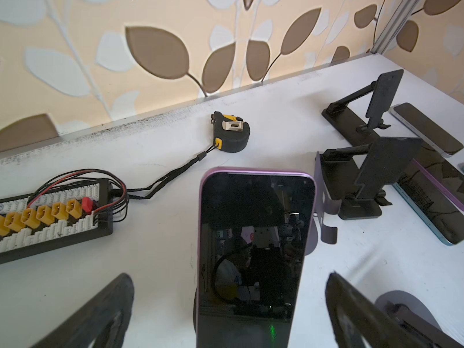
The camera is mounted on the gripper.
Estimate the straight-line distance from the gripper tips to the tape measure. about 24.2 cm
How much approach distance remains between the fingertips and the black charging board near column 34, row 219? about 11.2 cm
gripper to the black charging board: go left or go right? left
